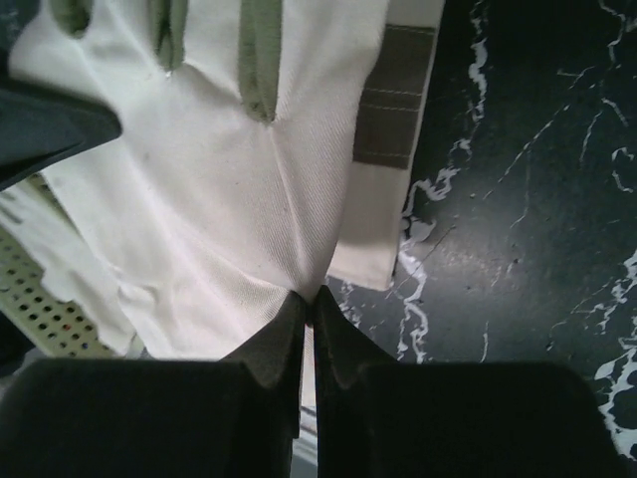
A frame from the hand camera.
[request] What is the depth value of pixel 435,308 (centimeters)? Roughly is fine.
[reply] 27 centimeters
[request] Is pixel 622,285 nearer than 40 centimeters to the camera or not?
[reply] yes
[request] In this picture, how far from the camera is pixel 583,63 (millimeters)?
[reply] 177 millimeters
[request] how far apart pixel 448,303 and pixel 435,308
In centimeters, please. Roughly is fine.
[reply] 1 centimeter
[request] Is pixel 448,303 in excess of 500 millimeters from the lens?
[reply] no
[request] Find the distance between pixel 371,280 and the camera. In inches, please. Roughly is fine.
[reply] 11 inches
